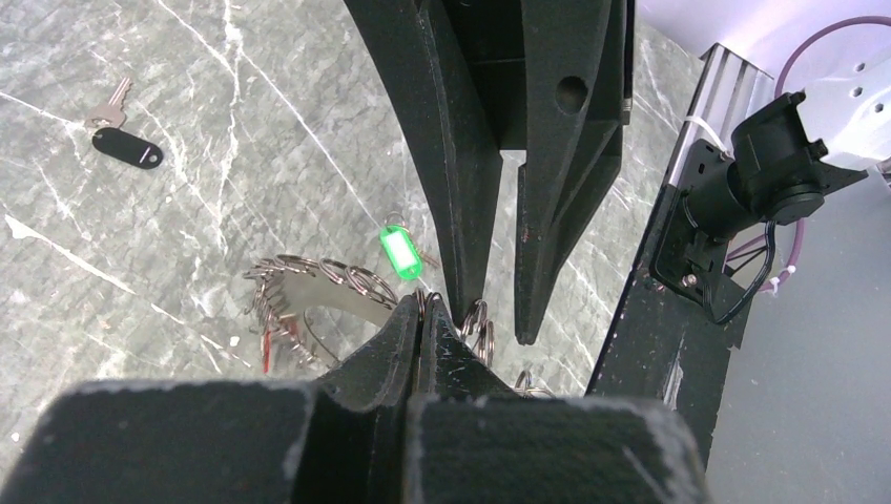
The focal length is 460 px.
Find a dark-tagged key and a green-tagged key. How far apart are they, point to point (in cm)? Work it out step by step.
Dark-tagged key: pixel (116, 142), depth ≈ 34.2 cm
Green-tagged key: pixel (397, 244), depth ≈ 37.3 cm
Gap in the image plane ≈ 22.6 cm
Depth gap = 37.3 - 34.2 = 3.1 cm
Straight-line distance = √(gap in the image plane² + depth gap²) = √(22.6² + 3.1²) = 22.8 cm
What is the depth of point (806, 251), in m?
0.505
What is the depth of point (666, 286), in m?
0.435
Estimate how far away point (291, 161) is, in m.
0.380
